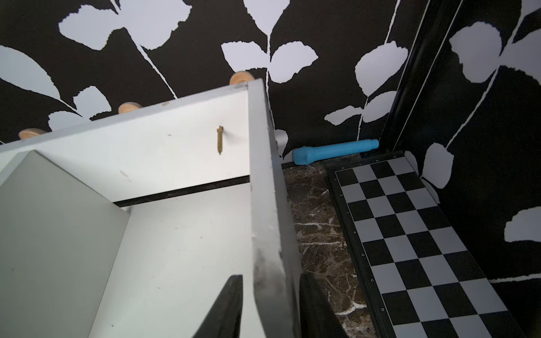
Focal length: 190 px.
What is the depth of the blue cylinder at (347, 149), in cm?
51.5
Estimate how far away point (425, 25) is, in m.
0.32
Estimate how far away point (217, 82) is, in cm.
36.9
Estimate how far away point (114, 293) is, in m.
0.19
